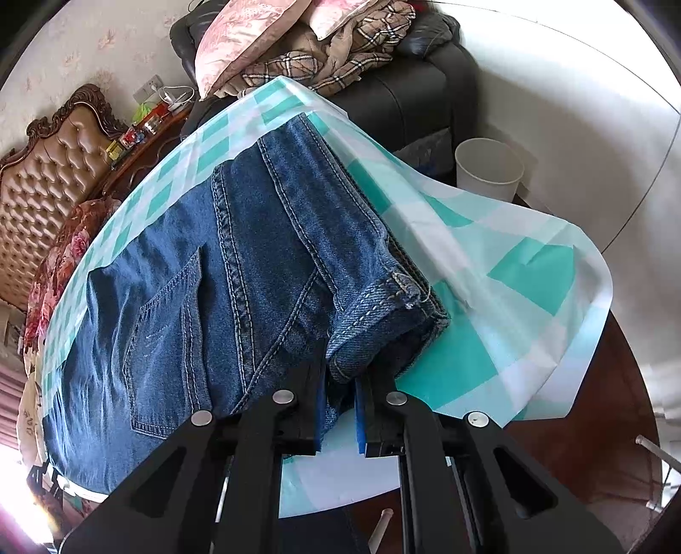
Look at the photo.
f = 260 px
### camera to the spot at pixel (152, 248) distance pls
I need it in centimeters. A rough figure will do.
21 centimeters

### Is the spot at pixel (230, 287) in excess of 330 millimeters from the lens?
no

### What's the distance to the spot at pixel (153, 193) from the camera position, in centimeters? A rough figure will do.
35 centimeters

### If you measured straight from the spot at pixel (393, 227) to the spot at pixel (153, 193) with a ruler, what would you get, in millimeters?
422 millimeters

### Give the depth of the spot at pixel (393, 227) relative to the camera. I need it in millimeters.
149 millimeters

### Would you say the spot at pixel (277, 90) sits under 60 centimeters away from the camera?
yes

